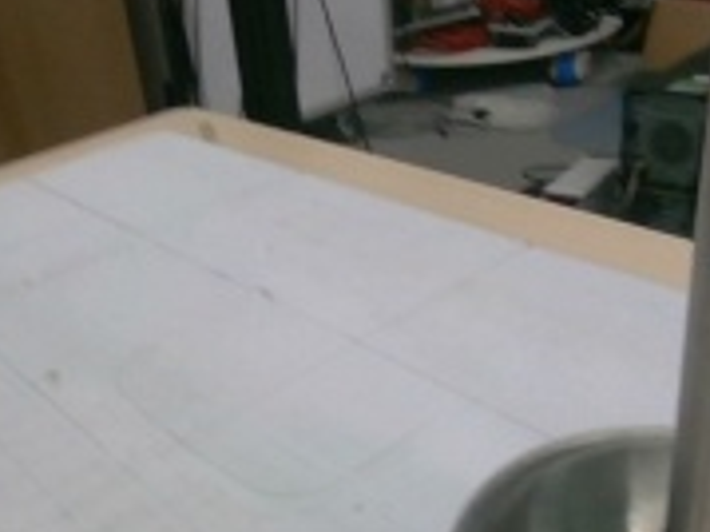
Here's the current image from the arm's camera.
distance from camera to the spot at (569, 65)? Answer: Approximately 3185 millimetres.
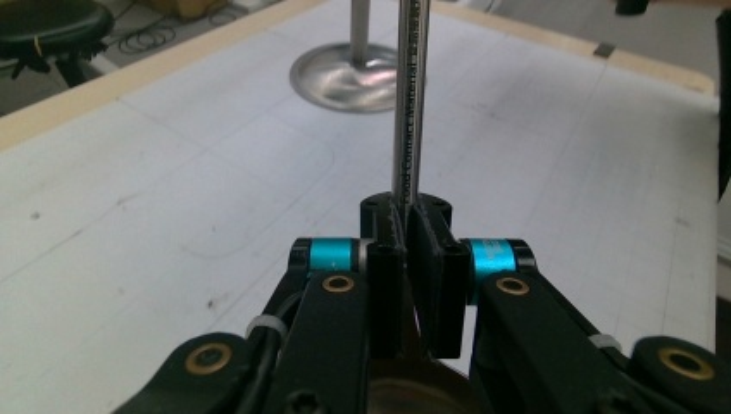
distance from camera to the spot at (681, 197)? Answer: Approximately 308 millimetres.
